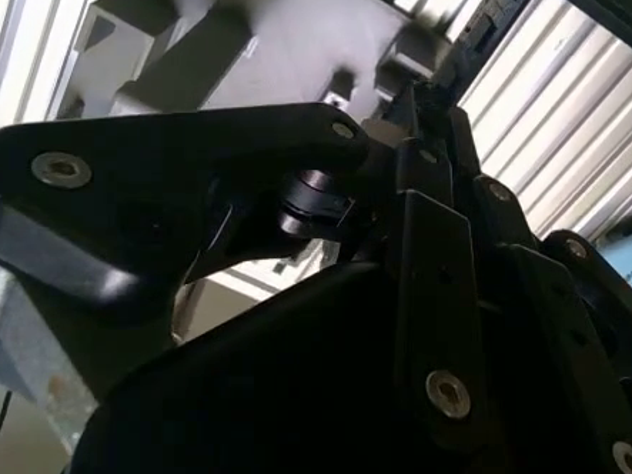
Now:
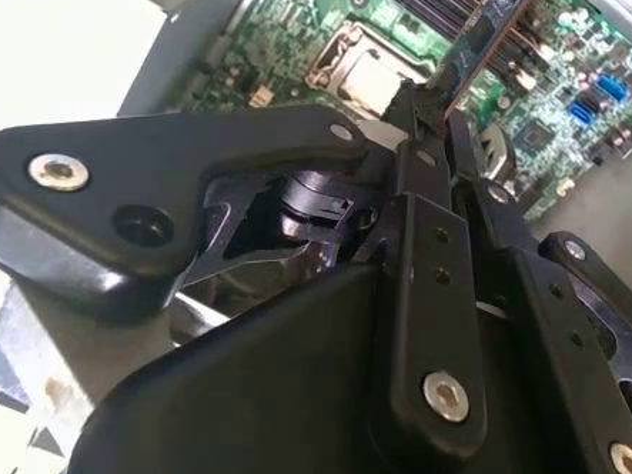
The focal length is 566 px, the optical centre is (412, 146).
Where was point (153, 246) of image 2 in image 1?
on the gripper
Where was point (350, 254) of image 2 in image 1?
on the gripper
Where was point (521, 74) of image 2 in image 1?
out of view
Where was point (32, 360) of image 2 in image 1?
on the gripper
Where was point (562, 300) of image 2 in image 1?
on the gripper
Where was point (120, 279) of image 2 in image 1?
on the gripper
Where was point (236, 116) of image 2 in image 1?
on the gripper
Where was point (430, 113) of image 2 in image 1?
moved
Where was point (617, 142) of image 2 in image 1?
out of view
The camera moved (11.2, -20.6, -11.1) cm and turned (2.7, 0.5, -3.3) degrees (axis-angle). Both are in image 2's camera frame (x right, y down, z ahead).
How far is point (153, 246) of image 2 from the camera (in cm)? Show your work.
Match in image 1: it moves with the camera, so can't triangulate
Estimated depth: about 6.6 cm
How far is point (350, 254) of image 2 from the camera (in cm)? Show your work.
Match in image 1: it moves with the camera, so can't triangulate
Estimated depth: about 11.0 cm
